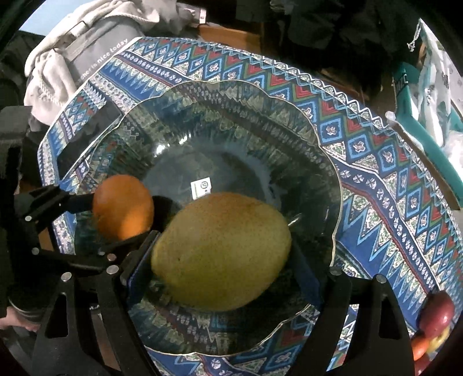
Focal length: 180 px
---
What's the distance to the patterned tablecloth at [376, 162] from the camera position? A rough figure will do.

~5 inches

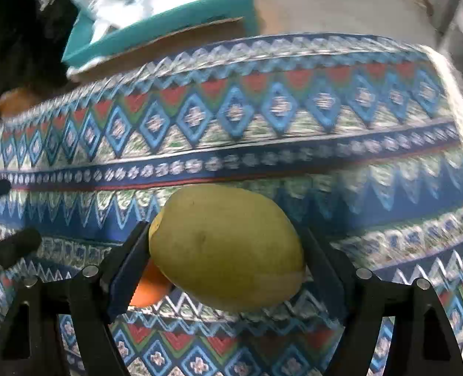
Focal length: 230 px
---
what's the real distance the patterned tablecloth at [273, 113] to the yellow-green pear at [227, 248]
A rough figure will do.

~5 inches

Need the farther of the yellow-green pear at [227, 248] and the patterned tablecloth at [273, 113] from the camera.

the patterned tablecloth

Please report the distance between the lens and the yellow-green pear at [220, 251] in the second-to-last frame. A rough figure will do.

~3 inches

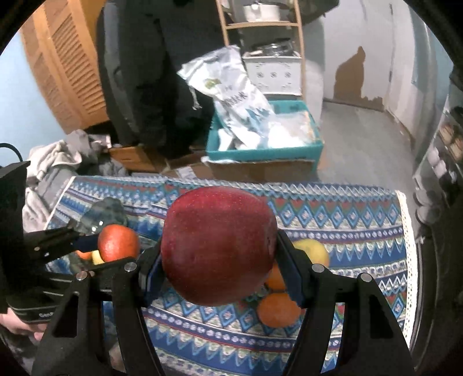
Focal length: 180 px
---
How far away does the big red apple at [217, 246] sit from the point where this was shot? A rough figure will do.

~3 inches

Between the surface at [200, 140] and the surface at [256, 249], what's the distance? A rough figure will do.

~35 inches

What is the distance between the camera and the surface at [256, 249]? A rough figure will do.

~3 inches

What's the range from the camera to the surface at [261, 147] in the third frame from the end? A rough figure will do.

~7 inches

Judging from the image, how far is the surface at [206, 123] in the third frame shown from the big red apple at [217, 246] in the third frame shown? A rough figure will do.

~25 inches

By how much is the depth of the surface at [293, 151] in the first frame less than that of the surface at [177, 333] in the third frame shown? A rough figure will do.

2 inches

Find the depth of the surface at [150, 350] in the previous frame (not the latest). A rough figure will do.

~6 inches

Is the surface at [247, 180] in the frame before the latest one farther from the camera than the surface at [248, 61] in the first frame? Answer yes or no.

no

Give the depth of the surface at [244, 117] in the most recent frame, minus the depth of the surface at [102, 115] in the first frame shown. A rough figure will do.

11 inches

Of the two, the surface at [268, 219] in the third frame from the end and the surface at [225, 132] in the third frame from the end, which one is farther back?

the surface at [225, 132] in the third frame from the end

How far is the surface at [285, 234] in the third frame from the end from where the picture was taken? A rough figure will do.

~4 inches

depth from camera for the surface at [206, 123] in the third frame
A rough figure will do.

~25 inches

